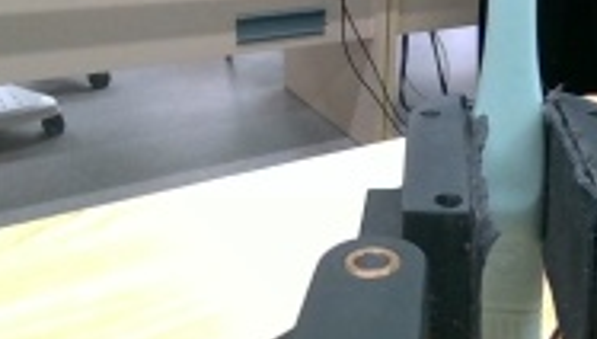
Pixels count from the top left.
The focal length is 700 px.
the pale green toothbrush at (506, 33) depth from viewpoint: 0.096m
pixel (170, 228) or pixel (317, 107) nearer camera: Pixel (170, 228)
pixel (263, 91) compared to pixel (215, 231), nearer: Pixel (215, 231)
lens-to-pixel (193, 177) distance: 1.784m
